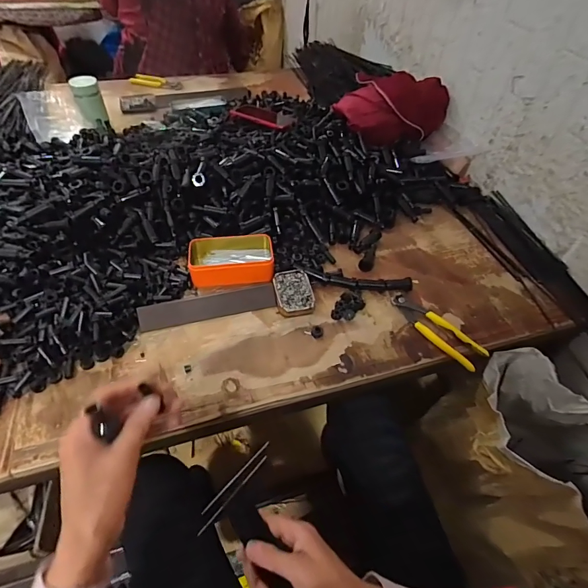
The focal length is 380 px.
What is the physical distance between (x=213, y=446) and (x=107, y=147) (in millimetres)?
863

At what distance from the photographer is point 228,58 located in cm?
142.1

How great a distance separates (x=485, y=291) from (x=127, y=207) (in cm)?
65.8

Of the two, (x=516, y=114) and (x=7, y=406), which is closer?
(x=7, y=406)

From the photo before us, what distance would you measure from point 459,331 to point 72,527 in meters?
0.544

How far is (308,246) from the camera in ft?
2.336

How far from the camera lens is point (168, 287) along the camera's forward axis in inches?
25.06

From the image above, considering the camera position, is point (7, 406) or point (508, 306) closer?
point (7, 406)

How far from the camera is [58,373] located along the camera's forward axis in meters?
0.540

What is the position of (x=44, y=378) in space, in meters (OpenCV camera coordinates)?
(-0.345, 0.116, 0.531)

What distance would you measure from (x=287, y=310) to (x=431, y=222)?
14.39 inches

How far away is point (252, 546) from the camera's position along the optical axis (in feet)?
1.287

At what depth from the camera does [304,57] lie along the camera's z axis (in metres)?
1.276

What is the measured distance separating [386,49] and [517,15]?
45.6 centimetres

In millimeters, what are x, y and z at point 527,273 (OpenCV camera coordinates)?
(420, -37, 691)

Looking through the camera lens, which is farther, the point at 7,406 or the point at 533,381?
the point at 533,381

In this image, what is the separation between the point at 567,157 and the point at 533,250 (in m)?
0.179

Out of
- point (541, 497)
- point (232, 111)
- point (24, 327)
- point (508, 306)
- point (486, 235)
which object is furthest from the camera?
point (232, 111)

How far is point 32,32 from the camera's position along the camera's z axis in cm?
179.8

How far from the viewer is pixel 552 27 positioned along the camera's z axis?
59.3 cm

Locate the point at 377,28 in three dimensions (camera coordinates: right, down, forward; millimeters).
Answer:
(231, -733, 1061)

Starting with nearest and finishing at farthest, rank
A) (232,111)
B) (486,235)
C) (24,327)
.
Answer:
(24,327)
(486,235)
(232,111)

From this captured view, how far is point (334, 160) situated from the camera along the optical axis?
785mm
